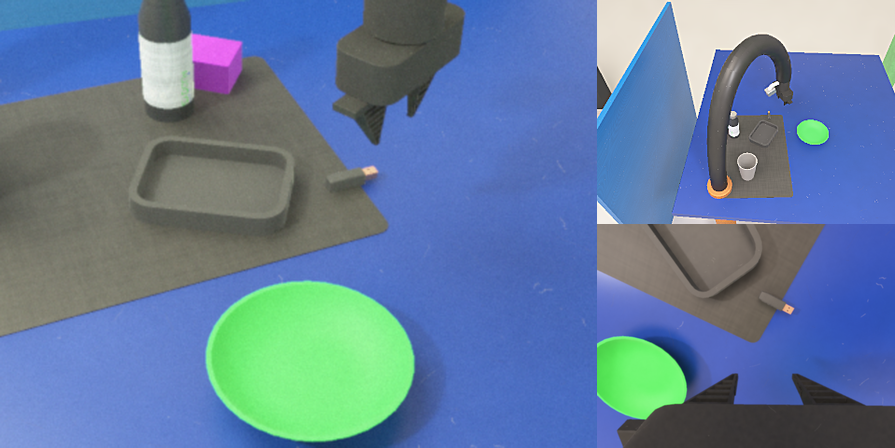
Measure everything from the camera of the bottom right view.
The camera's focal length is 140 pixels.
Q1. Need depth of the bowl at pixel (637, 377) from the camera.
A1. 20.8 cm

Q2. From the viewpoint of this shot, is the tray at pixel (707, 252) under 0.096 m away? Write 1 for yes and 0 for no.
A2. 0

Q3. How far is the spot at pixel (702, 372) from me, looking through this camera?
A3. 20.8 cm

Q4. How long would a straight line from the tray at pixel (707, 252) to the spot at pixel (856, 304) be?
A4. 18.7 cm

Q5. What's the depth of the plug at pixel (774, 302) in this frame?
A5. 16.0 cm

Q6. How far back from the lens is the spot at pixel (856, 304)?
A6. 17.2 cm

